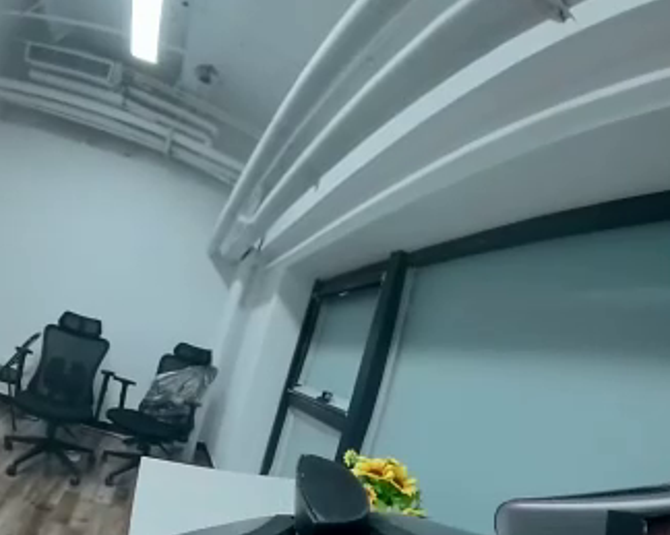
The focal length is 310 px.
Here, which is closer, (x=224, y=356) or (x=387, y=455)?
(x=387, y=455)

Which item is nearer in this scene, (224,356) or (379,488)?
(379,488)

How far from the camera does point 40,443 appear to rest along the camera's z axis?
1341mm

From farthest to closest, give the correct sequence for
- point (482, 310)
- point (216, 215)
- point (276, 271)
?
point (216, 215)
point (276, 271)
point (482, 310)

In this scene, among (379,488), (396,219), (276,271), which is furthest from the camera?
(276,271)

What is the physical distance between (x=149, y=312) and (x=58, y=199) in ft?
4.70

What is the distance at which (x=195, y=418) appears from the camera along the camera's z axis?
2.28 m

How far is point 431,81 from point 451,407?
1.12 m

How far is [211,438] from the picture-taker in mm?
2551

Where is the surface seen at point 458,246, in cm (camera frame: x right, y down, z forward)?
(52.1, -10.3, 132.3)

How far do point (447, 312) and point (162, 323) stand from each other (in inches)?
103.12

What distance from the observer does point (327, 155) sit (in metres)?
1.42

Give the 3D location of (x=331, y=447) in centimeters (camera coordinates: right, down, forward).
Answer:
(-1.4, 98.9, 153.2)

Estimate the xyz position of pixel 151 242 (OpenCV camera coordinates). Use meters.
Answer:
(-1.760, -0.314, 2.861)

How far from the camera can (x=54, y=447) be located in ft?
4.51

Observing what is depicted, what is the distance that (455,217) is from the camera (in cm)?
121.0

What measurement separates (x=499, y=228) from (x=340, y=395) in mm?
1197

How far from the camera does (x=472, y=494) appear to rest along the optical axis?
80.2 centimetres

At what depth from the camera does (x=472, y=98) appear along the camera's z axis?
0.97m

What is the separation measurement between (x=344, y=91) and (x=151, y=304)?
7.923 ft

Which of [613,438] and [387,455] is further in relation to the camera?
[387,455]

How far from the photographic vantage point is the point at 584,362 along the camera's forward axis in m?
0.74

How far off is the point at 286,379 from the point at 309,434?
497mm
